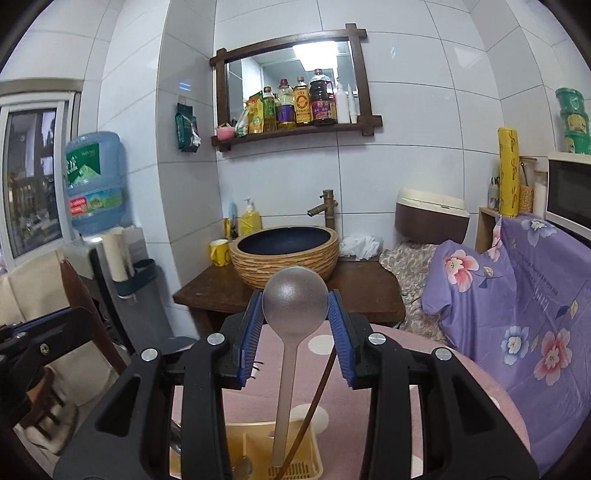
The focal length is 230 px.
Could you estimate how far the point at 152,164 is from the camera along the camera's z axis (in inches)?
26.49

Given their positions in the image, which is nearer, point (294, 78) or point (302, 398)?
point (302, 398)

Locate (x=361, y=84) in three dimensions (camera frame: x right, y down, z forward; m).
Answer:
(0.272, -0.643, 0.762)

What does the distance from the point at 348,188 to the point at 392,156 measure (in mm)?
246

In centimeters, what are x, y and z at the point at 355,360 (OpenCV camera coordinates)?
(2.1, 4.3, 7.0)

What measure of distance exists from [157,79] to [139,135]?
23.3cm

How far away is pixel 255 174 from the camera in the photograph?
1015 millimetres

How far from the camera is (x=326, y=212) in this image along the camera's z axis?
2.972ft

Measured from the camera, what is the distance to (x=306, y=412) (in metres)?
0.300

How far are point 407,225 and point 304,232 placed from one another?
41.0cm

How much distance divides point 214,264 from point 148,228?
35.6 cm

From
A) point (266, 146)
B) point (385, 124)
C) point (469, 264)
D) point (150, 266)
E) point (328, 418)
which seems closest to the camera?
point (328, 418)

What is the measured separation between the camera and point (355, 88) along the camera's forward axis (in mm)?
803

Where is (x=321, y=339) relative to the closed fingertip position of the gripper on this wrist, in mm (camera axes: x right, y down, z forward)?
(58, 199, 361)

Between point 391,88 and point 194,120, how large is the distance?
0.846m

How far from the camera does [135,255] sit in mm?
734

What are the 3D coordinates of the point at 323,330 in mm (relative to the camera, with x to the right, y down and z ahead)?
(67, 224, 521)

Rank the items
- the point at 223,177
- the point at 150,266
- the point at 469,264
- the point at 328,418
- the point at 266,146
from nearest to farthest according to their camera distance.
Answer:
the point at 328,418 < the point at 469,264 < the point at 150,266 < the point at 266,146 < the point at 223,177

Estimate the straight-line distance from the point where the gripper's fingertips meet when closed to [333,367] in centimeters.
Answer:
35.7

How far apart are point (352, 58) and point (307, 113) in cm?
34.6

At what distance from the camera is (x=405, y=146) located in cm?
83.3

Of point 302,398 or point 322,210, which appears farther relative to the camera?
point 322,210

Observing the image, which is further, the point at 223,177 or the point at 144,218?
the point at 223,177

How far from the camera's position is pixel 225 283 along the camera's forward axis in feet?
2.679

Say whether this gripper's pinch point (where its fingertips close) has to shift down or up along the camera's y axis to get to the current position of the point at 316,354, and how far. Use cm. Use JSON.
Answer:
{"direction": "down", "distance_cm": 21.4}

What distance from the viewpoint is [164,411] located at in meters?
0.050

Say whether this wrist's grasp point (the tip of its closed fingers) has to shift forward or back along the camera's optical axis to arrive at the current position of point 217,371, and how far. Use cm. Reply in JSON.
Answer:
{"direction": "back", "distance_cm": 6.3}
